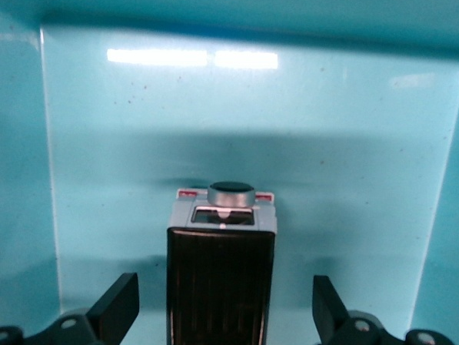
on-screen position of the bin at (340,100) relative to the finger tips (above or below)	above
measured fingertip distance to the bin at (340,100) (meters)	0.116
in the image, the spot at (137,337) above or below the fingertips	below
